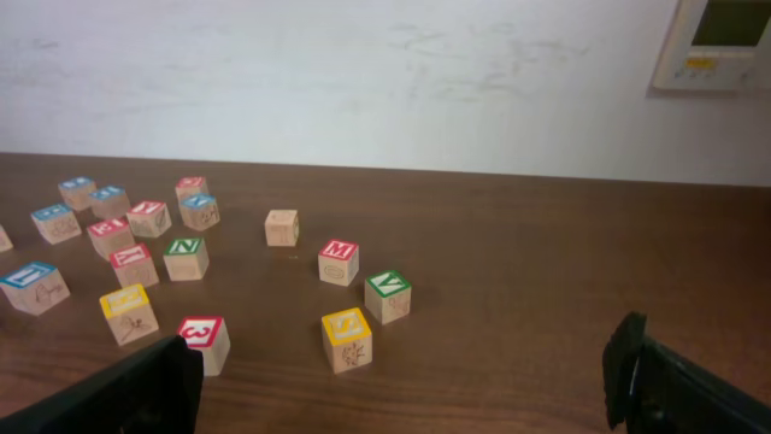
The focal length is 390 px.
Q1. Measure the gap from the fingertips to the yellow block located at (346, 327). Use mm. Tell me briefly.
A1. Looks like 201 millimetres.

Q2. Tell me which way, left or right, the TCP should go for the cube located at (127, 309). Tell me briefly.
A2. left

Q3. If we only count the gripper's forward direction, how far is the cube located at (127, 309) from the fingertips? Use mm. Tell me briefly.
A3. Still 171 millimetres.

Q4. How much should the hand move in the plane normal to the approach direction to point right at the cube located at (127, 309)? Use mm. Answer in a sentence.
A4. Aligning the claw with the cube located at (127, 309) in the gripper's frame takes 199 millimetres to the left and 120 millimetres down.

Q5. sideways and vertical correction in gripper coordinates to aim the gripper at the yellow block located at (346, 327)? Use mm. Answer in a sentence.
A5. You'd move 27 millimetres to the left and 123 millimetres down.

